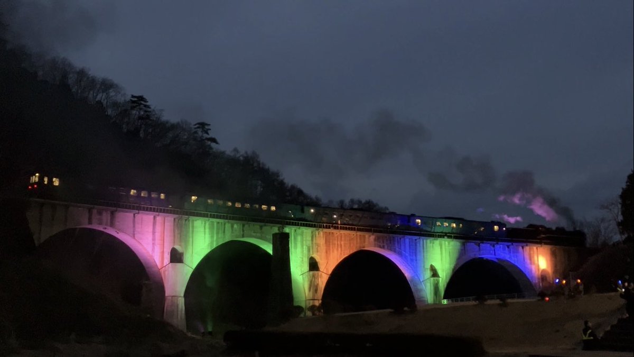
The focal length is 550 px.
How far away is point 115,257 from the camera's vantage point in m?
50.9

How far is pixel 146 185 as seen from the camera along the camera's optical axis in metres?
63.7

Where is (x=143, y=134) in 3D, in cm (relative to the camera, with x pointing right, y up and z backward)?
(-2480, 629, -7894)

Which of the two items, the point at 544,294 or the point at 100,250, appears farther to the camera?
the point at 100,250

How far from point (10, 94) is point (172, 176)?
2550cm

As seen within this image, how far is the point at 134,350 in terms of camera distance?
1093 inches

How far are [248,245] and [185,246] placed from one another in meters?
14.0

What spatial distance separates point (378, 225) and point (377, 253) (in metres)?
6.23

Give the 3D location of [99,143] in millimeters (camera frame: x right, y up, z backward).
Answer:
(-24822, 3981, -62875)

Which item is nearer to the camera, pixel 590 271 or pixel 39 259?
pixel 39 259

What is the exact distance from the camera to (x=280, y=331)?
2373 cm

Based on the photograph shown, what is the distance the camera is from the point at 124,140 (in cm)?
7088

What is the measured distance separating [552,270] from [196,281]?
46.7 meters

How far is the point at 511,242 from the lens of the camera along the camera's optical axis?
71.1 metres

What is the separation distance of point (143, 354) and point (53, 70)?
168ft

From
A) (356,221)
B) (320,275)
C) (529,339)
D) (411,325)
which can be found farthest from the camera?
(356,221)

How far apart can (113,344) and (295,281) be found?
1037 inches

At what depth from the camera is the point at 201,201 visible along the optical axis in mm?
52812

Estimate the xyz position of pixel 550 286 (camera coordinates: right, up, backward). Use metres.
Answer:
(29.94, -13.83, -70.69)

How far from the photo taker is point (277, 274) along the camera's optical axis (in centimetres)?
4775

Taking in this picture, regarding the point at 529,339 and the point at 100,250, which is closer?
the point at 529,339

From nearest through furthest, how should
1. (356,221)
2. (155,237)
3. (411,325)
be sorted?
(411,325) < (155,237) < (356,221)

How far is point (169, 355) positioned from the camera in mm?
24922
